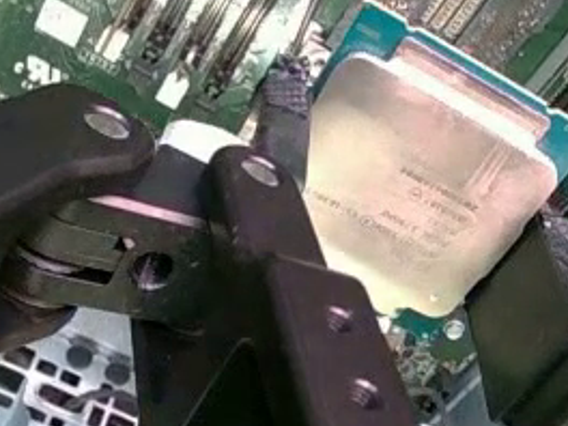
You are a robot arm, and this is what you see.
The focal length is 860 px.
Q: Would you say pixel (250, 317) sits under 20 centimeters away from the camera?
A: yes
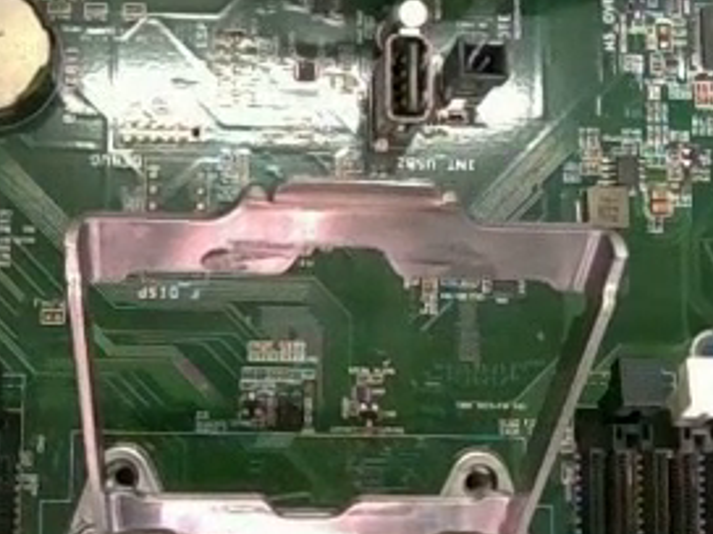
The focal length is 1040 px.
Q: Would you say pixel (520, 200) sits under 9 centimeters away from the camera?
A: no
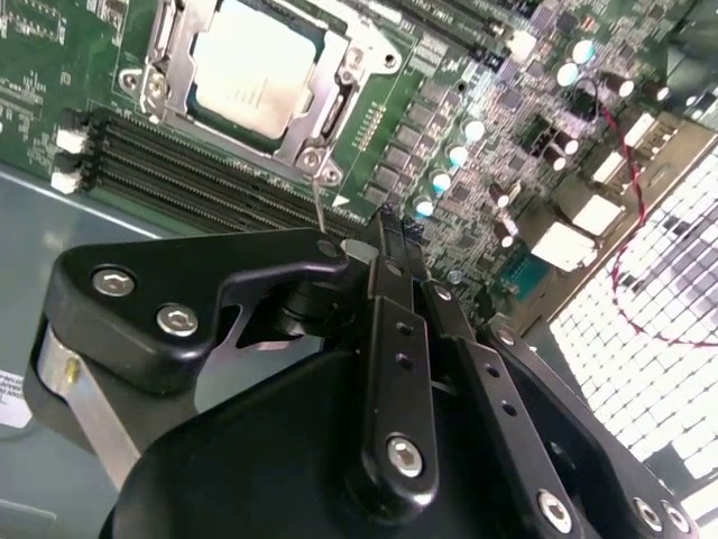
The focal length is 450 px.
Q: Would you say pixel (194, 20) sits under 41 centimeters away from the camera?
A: yes
